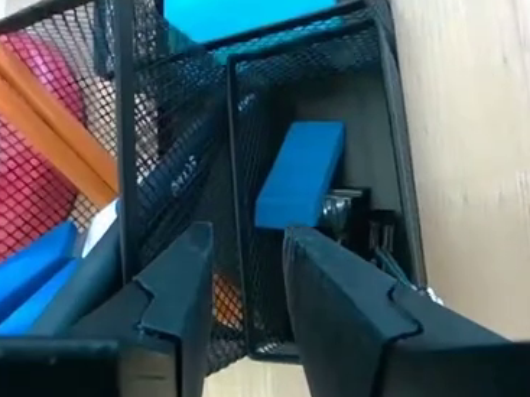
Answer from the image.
The blue eraser at (298, 173) lies roughly 6.2 cm from the fingertips.
